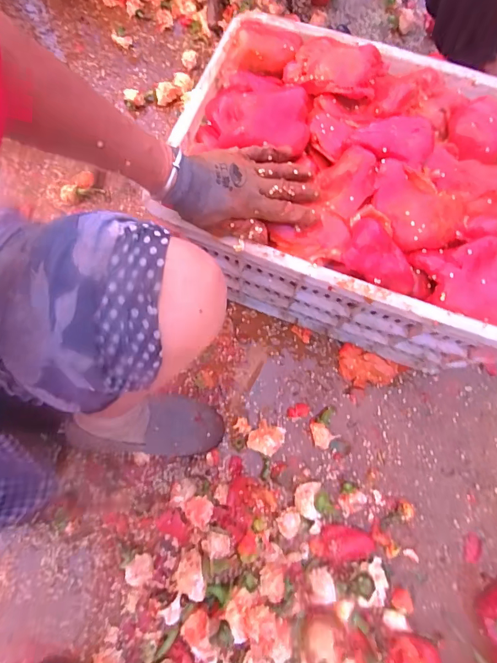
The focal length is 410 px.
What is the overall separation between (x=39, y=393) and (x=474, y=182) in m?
0.52

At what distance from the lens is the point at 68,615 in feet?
2.22

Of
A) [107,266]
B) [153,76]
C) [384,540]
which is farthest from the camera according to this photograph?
[153,76]

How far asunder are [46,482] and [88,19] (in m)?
1.05

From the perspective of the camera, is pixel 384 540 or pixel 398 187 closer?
pixel 398 187

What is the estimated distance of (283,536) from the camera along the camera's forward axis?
0.69m

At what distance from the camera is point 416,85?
0.49m

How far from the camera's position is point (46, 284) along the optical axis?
0.963 ft

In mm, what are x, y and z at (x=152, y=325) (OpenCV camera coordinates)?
(-69, -7, 292)

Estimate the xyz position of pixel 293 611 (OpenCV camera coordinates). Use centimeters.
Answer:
(6.4, 38.8, 66.1)

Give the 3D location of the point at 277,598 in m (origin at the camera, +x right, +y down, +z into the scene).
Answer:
(0.040, 0.351, 0.625)

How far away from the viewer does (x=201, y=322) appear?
1.000 feet

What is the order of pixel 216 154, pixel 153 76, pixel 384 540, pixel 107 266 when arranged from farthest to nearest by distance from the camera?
pixel 153 76, pixel 384 540, pixel 216 154, pixel 107 266

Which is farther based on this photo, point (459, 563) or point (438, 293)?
point (459, 563)

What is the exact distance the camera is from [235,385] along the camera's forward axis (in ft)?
2.38

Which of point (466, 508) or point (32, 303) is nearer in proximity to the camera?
point (32, 303)

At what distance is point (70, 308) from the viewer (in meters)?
0.29

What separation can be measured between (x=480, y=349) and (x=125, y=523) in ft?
1.88

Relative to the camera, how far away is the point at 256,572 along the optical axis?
66.0 centimetres

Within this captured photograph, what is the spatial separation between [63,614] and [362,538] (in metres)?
0.46

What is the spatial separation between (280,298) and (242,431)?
0.758 feet

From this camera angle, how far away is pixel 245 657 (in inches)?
25.41

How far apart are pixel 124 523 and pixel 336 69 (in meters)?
0.73
